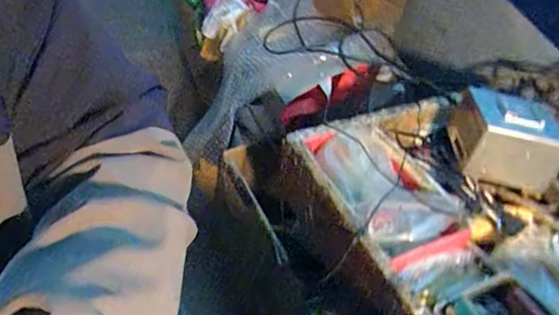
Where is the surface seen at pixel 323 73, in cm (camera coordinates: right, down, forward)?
(8.1, -15.6, 83.5)

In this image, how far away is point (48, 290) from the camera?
19.8cm

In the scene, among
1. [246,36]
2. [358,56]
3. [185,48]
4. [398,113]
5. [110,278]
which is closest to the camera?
[110,278]

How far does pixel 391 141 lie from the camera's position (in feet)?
2.05

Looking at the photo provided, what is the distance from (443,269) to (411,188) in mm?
108

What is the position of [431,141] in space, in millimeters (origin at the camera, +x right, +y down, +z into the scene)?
(234, -24, 693)

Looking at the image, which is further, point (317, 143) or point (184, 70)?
point (184, 70)

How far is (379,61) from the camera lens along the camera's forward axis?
2.725 ft

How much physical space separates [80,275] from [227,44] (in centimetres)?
88.4

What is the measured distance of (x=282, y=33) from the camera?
93.5cm

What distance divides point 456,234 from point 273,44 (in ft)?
1.90

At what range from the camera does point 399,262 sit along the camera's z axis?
0.46 m

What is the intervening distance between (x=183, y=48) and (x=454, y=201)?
81.9cm

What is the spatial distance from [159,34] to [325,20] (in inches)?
19.28

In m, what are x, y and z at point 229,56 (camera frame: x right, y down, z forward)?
(-0.116, -0.234, 1.039)

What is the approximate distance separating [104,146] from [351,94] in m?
0.63

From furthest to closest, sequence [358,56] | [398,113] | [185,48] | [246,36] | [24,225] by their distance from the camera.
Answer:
[185,48], [246,36], [358,56], [398,113], [24,225]

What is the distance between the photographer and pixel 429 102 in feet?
2.20

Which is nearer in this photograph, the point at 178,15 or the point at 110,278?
the point at 110,278

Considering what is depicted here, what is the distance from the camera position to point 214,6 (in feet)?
3.40

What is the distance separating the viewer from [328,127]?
0.62m

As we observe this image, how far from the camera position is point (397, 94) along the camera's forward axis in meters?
0.82

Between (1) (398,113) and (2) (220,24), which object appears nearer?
(1) (398,113)
